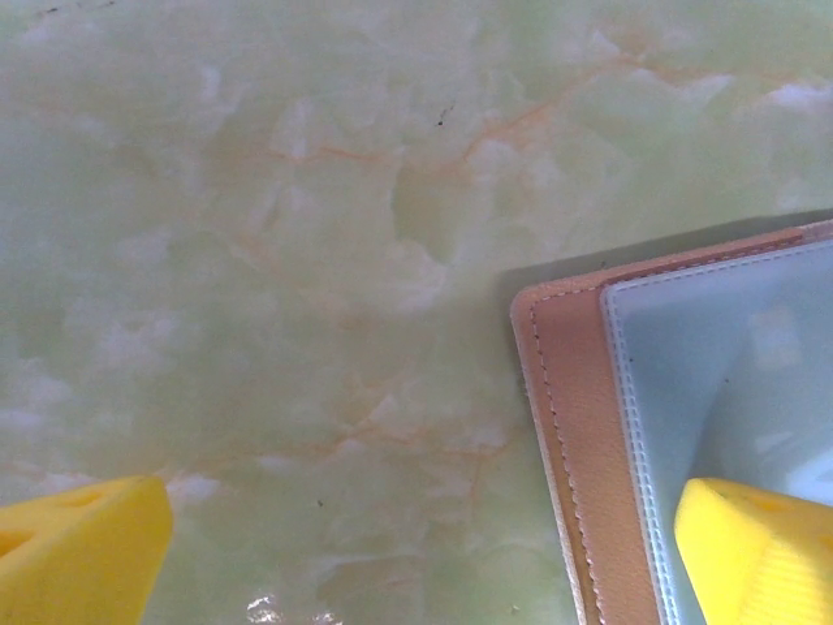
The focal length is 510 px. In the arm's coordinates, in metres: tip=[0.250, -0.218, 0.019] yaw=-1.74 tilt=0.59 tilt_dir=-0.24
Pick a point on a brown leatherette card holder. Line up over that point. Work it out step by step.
Brown leatherette card holder: pixel (556, 315)
Spot straight below the gripper: (421, 464)
Offset right in the image: about 0.026 m
Offset up in the image: about 0.030 m
Image right, in the arm's axes = (cos(yaw), sin(yaw)) = (cos(-1.74), sin(-1.74)) = (-0.168, -0.986)
Image up, in the arm's axes = (-sin(yaw), cos(yaw)) = (0.986, -0.168)
Move = offset right * image right + offset up * image up = 0.026 * (-0.168, -0.986) + 0.030 * (0.986, -0.168) = (0.025, -0.031) m
New position = tip + move = (0.250, -0.218) + (0.025, -0.031) = (0.275, -0.249) m
Length of the move = sqrt(0.025^2 + (-0.031)^2) = 0.040 m
Lined up to begin with (within 0.02 m)? 0.040 >= 0.02, so no
